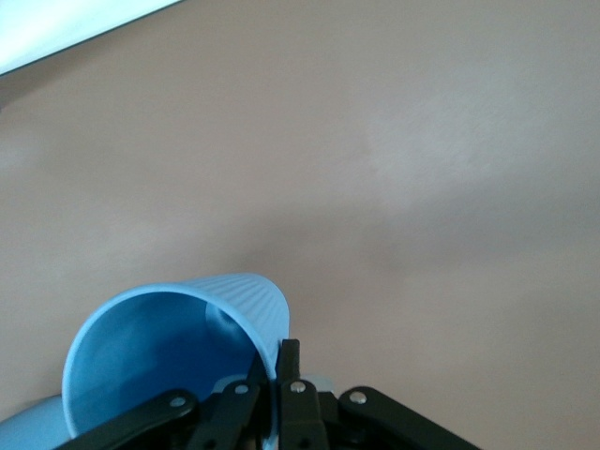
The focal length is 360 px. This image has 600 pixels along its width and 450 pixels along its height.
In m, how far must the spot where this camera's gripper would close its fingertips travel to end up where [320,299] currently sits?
0.238

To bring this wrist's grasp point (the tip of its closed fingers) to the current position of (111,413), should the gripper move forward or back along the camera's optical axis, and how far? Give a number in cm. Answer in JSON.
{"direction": "back", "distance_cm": 2.0}

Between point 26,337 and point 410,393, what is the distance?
0.471m

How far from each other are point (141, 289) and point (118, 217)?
32.7 centimetres

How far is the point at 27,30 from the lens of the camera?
0.394 metres

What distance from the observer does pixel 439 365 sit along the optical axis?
38.7cm

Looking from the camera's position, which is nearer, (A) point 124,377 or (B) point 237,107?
(A) point 124,377

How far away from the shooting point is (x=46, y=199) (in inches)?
17.06

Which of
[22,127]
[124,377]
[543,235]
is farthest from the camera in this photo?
[22,127]

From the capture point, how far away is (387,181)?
1.239 ft

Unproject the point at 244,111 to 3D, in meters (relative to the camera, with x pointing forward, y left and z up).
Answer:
(0.391, 0.063, 0.125)

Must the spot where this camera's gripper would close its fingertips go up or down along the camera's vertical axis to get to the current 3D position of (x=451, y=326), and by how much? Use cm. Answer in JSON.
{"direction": "down", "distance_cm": 4.6}

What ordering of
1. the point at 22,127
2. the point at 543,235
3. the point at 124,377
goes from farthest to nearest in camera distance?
the point at 22,127 > the point at 543,235 > the point at 124,377

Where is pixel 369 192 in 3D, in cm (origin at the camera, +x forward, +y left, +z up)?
(38.1, -7.1, 3.5)

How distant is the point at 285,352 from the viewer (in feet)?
0.475

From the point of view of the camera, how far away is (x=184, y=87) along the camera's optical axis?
39.8 centimetres

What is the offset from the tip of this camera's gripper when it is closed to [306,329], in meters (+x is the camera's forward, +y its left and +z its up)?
(0.240, -0.015, -0.055)

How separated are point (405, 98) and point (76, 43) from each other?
1.223 feet

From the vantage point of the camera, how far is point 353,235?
387 millimetres

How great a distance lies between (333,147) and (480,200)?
0.159 m

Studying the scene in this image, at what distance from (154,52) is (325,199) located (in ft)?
0.820

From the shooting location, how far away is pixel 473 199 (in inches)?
14.45

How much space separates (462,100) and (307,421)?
35.7 cm

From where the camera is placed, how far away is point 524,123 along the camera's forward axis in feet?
1.161

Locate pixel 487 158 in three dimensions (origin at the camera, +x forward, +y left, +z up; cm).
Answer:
(36.2, -18.5, 6.8)

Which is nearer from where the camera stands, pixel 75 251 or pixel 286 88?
pixel 286 88

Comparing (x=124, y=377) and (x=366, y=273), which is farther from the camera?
(x=366, y=273)
